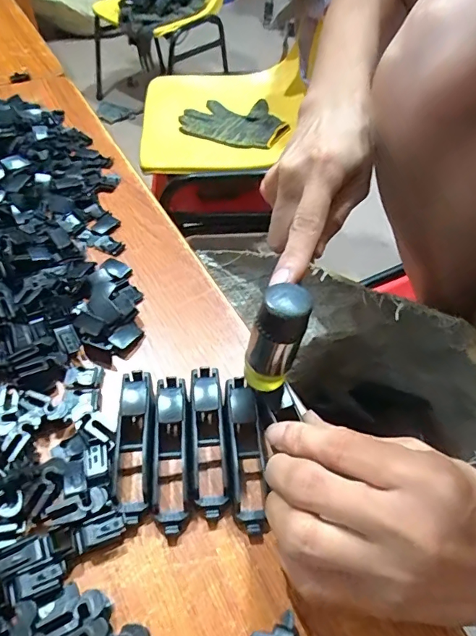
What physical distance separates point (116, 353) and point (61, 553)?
10.6 centimetres

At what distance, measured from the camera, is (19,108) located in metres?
0.402

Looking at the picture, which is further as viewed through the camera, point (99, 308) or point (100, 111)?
point (100, 111)

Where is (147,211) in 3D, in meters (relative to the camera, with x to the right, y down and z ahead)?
(-0.071, -0.083, 0.345)

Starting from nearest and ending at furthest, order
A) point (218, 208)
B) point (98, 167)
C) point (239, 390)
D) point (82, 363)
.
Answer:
point (239, 390)
point (82, 363)
point (98, 167)
point (218, 208)

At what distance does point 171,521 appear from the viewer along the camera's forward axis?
0.198 meters

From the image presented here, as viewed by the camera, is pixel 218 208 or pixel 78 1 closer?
pixel 218 208

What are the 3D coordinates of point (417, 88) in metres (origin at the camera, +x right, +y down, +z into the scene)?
(0.093, -0.119, 0.230)

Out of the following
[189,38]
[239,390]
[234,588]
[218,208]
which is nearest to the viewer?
[234,588]

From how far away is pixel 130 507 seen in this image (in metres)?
0.201

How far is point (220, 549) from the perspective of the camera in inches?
7.82

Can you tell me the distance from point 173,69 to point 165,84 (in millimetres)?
837

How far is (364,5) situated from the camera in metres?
0.341

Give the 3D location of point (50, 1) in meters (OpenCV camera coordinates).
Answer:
(-0.881, -1.483, 2.081)

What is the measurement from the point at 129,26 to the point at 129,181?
1.480m

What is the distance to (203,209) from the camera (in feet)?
2.639

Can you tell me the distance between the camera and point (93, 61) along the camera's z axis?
194.8 cm

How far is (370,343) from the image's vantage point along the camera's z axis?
406 millimetres

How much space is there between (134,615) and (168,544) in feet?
0.095

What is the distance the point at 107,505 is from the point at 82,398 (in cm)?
6.4

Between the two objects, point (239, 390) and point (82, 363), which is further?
point (82, 363)

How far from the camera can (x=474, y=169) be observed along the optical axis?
0.245 m

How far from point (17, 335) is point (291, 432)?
16.4cm
